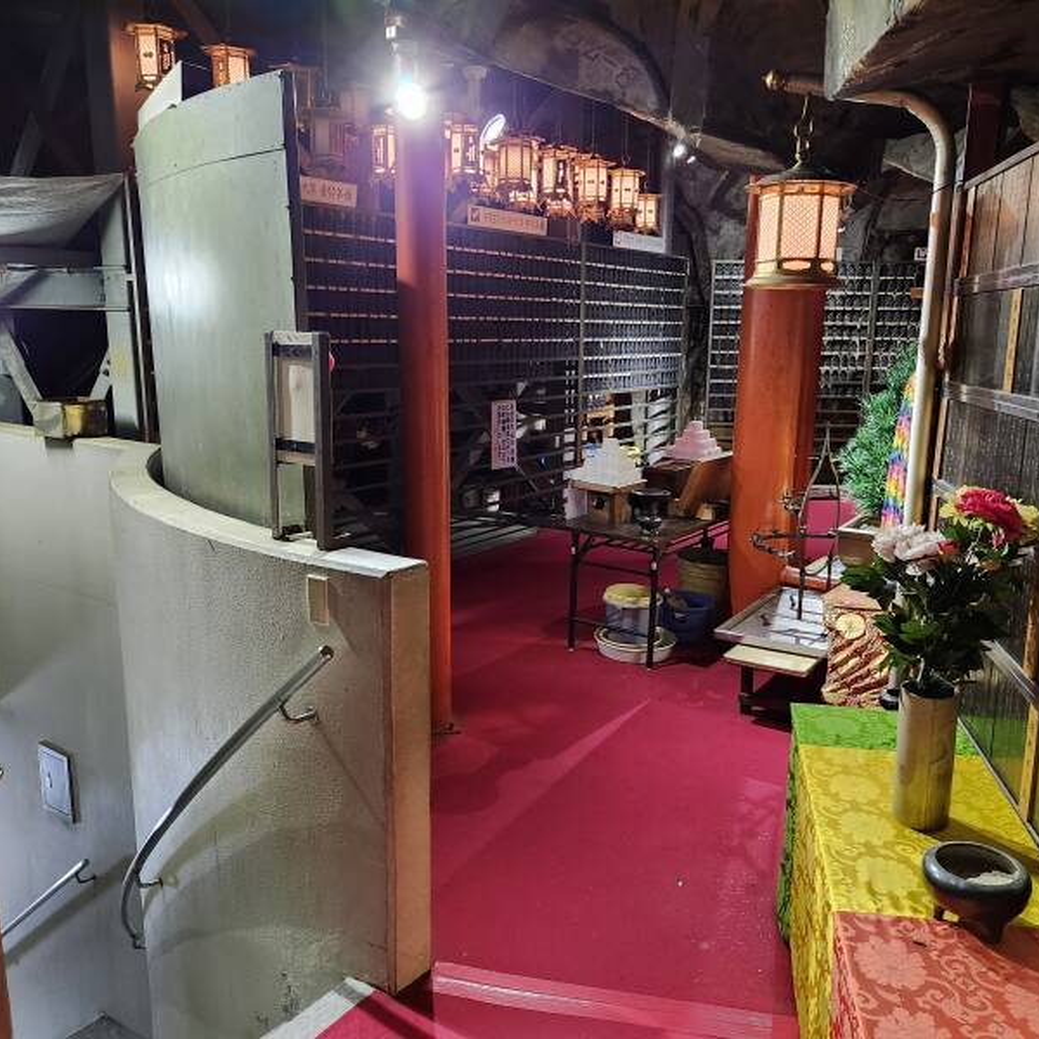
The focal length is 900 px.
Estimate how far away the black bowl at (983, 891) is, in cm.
211.1
